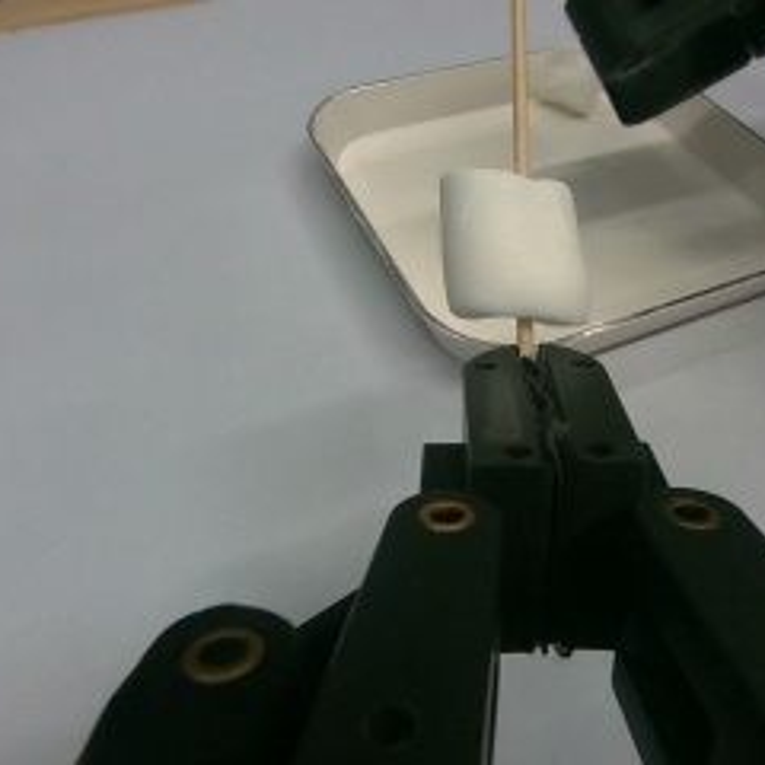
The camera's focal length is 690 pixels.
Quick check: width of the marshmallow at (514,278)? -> Close to 2.6 centimetres.
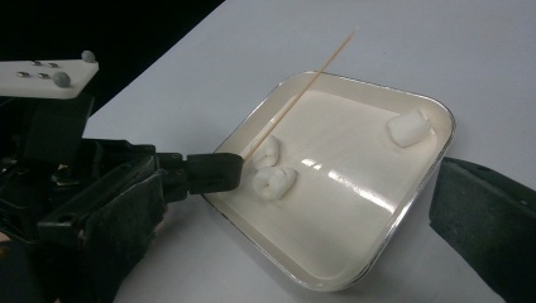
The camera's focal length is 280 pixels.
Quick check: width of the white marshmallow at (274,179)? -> Close to 3.1 centimetres.
